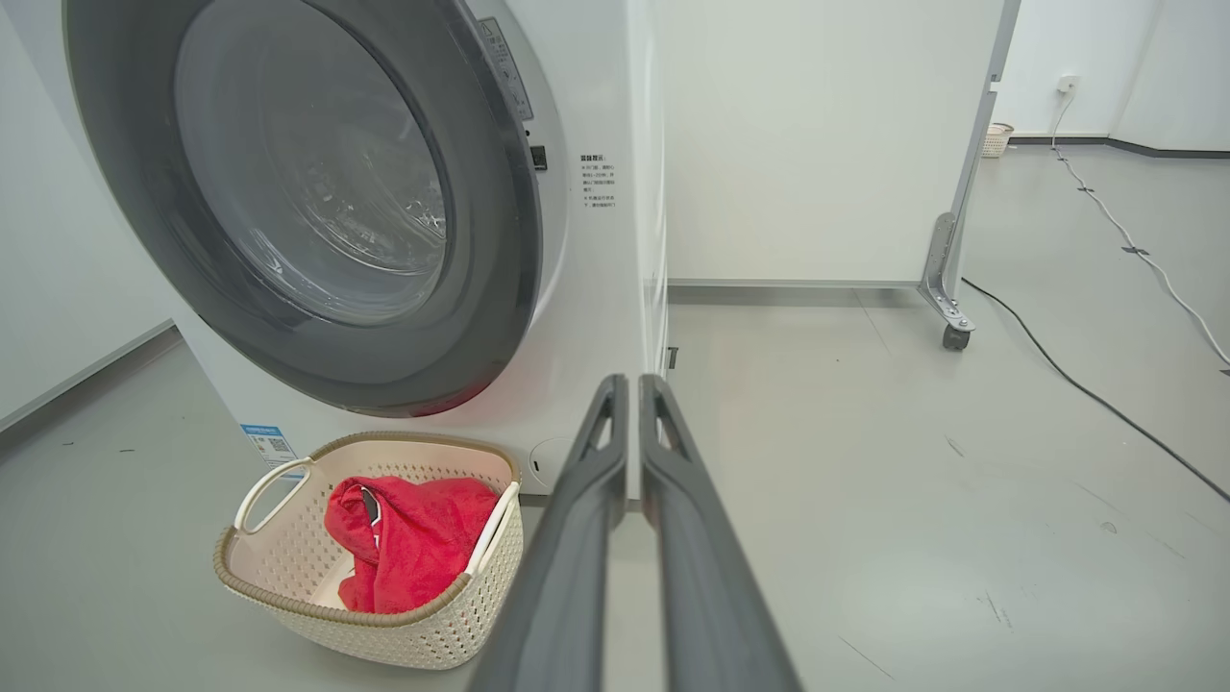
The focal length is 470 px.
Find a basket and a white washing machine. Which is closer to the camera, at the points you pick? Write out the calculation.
Basket: at (283, 565), depth: about 51.1 cm
White washing machine: at (381, 157), depth: about 45.7 cm
Comparison: 45.7 < 51.1
Closer to the camera: white washing machine
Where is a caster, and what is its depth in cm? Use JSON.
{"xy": [954, 337], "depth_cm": 88.6}
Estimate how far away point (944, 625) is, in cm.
47.9
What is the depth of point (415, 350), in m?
0.470
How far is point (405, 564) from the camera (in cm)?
44.0
